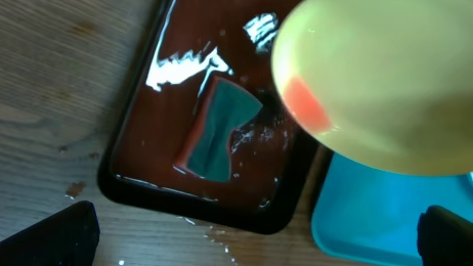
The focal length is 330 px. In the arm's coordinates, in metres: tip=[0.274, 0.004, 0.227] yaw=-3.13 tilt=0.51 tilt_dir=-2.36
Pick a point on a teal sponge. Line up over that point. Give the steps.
Teal sponge: pixel (219, 127)
Spot straight below the gripper: (166, 112)
Error right in the picture ≈ 0.051 m
Error up in the picture ≈ -0.017 m
Picture right, in the arm's axes = (cos(yaw), sin(yaw)) = (cos(-3.13), sin(-3.13)) = (-1.000, -0.012)
Picture up, in the arm's axes = (-sin(yaw), cos(yaw)) = (0.012, -1.000)
Move = error right × picture right + error up × picture up = 0.051 × (-1.000, -0.012) + (-0.017) × (0.012, -1.000) = (-0.051, 0.016) m
New position = tip + move = (0.274, 0.004) + (-0.051, 0.016) = (0.223, 0.020) m
Length of the move = √((-0.051)² + 0.016²) = 0.053 m
Lined up to begin with (within 0.02 m)? 0.053 ≥ 0.02, so no
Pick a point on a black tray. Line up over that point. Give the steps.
Black tray: pixel (135, 113)
Spot straight below the gripper: (166, 112)
Error right in the picture ≈ -0.027 m
Error up in the picture ≈ 0.000 m
Picture right, in the arm's axes = (cos(yaw), sin(yaw)) = (cos(-3.13), sin(-3.13)) = (-1.000, -0.012)
Picture up, in the arm's axes = (-sin(yaw), cos(yaw)) = (0.012, -1.000)
Move = error right × picture right + error up × picture up = -0.027 × (-1.000, -0.012) + 0.000 × (0.012, -1.000) = (0.027, 0.000) m
New position = tip + move = (0.274, 0.004) + (0.027, 0.000) = (0.301, 0.004) m
Length of the move = √(0.027² + 0.000²) = 0.027 m
Lined up to begin with (within 0.02 m)? 0.027 ≥ 0.02, so no
